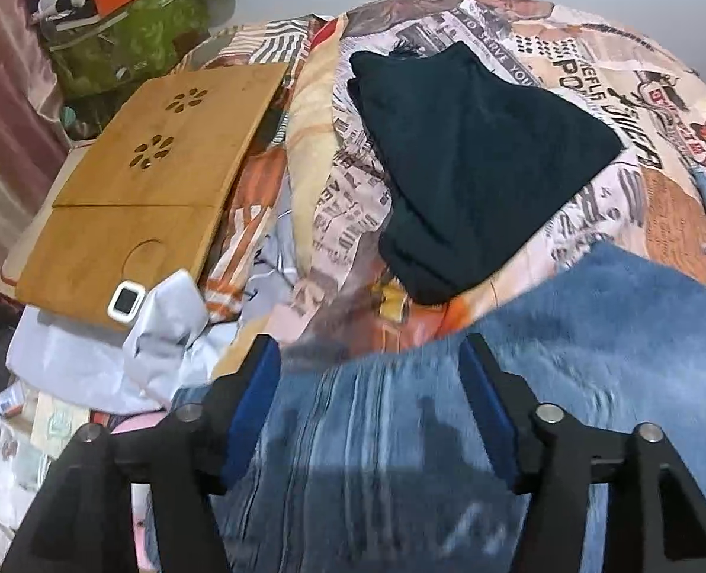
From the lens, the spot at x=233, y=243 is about 403 millimeters away.
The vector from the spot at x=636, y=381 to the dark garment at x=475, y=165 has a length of 253 millimeters.
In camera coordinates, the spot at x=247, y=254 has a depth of 396 millimeters.
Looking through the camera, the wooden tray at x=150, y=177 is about 420 millimeters away.
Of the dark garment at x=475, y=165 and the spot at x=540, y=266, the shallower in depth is the spot at x=540, y=266.
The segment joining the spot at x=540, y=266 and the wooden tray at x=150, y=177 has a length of 468 millimeters.
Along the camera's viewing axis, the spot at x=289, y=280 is 348 millimeters out.
